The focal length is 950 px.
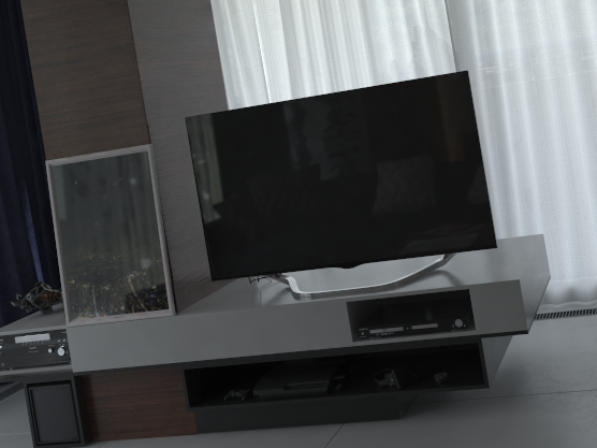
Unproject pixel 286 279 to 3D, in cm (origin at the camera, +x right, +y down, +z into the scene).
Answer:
(-5, 23, 418)

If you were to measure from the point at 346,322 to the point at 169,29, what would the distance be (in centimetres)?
152

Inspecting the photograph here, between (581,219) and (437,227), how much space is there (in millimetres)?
1411

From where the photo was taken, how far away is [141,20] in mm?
3986

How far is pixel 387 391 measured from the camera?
3.74m

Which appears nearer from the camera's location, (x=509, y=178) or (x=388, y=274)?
(x=388, y=274)

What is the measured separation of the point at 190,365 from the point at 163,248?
48 cm

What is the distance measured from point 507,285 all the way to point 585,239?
1544 millimetres

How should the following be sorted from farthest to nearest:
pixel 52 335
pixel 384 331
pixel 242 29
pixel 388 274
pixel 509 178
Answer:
pixel 242 29 > pixel 509 178 > pixel 52 335 > pixel 388 274 > pixel 384 331

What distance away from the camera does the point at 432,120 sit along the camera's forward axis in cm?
369

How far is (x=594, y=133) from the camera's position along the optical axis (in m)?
4.71

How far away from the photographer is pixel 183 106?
14.0 feet

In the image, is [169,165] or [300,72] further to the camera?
[300,72]

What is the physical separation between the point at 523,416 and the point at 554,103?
6.14ft

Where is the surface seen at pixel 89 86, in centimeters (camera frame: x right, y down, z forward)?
(-87, -58, 402)

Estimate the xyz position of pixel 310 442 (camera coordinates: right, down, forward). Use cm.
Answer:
(5, 81, 376)

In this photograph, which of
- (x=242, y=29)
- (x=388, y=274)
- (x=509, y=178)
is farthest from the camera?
(x=242, y=29)

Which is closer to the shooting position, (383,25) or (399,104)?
(399,104)

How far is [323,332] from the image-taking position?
12.4 ft

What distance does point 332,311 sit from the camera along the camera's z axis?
376 centimetres

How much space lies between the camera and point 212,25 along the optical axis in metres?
4.61

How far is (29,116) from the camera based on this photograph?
5.80 metres

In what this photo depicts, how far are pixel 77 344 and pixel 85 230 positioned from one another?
0.47m
